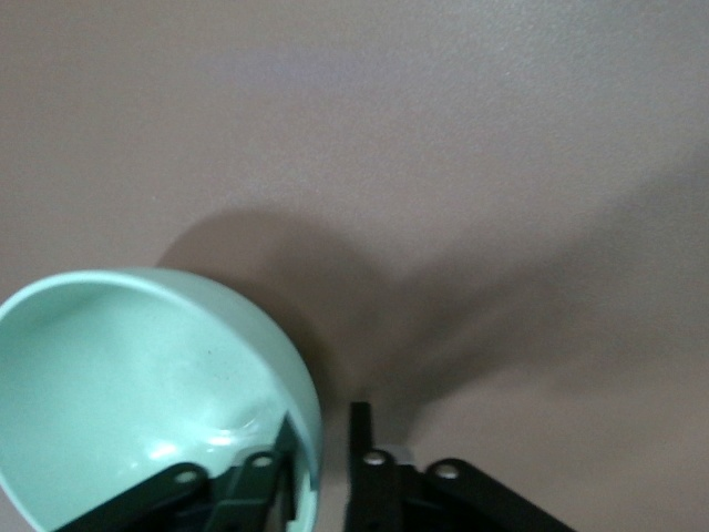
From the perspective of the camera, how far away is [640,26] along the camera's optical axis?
12.6cm

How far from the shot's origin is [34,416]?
0.532 ft

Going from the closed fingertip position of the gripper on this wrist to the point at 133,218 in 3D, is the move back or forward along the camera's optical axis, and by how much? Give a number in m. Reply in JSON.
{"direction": "forward", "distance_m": 0.024}

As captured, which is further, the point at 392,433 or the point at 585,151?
the point at 392,433

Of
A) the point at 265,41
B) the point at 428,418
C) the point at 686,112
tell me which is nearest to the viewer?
the point at 686,112

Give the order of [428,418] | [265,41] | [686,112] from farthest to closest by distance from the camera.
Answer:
[428,418] > [265,41] > [686,112]

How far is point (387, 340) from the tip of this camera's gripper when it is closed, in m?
0.039

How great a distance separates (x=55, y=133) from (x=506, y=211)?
0.632ft

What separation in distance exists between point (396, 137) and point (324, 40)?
0.042m

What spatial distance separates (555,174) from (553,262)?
3.0cm

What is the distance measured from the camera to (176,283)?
0.141 metres

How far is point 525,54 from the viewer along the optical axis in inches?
5.34

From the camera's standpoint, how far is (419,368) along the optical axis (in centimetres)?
17.1

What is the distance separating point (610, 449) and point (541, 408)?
0.099 feet

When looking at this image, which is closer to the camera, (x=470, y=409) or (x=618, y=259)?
(x=618, y=259)

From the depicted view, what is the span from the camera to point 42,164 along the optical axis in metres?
0.193

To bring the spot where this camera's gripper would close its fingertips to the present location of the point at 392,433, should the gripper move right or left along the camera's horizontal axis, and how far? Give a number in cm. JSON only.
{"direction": "right", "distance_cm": 2.6}

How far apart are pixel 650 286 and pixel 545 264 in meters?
0.035

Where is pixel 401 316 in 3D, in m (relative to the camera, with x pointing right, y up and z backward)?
(0.017, -0.019, -0.167)

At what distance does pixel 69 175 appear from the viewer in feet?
0.625

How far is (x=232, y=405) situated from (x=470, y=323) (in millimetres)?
105

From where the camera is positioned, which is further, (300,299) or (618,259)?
(300,299)

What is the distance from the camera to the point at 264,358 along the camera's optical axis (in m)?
0.134

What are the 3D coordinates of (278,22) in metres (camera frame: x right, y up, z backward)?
(-0.028, 0.087, -0.151)

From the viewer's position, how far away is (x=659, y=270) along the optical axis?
0.142 m

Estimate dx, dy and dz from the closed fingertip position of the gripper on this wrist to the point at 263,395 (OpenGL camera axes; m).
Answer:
(-0.028, 0.007, -0.014)

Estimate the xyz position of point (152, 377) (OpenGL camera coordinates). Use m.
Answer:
(-0.089, -0.048, -0.185)
